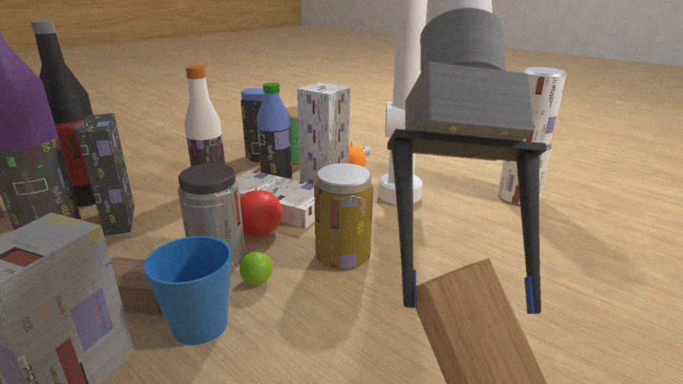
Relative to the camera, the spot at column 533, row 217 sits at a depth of 28.6 cm.
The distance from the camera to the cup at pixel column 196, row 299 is 45.2 cm.
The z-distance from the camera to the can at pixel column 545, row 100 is 70.7 cm.
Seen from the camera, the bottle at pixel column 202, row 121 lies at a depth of 74.0 cm.
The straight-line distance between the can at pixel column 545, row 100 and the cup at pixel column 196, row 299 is 59.5 cm.
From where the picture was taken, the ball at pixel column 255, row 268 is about 55.9 cm away.
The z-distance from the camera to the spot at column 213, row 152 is 76.7 cm.
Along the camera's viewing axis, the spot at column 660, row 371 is 46.0 cm out.
